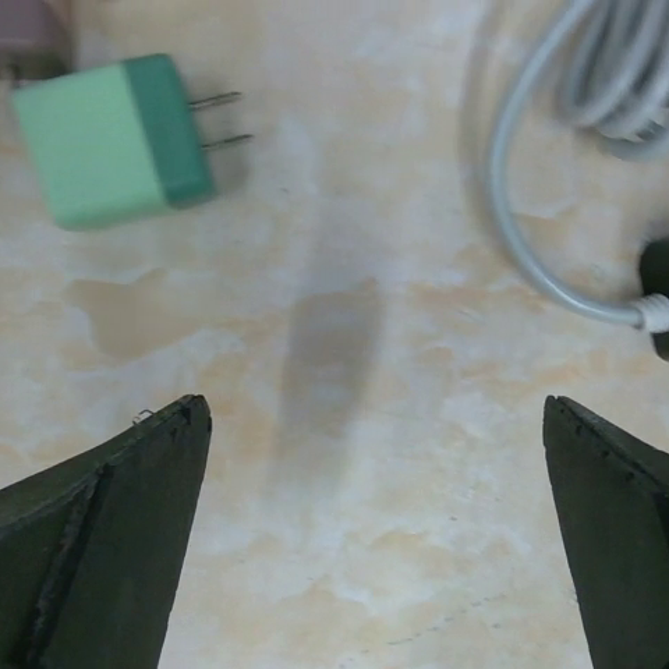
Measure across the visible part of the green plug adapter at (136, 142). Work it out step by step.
Real size ≈ 4.2 cm
Endpoints: (117, 64), (154, 214)
Size in pixels = √((154 − 117)² + (214 − 64)²) = 154 px
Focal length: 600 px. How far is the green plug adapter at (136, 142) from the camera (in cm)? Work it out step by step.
Distance = focal length × real size / size in pixels = 600 × 4.2 / 154 = 16.4 cm
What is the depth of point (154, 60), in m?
0.167
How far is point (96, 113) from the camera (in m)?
0.165
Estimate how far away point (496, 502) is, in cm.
22.9
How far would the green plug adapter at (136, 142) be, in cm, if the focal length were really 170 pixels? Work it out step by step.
Distance = focal length × real size / size in pixels = 170 × 4.2 / 154 = 4.6 cm
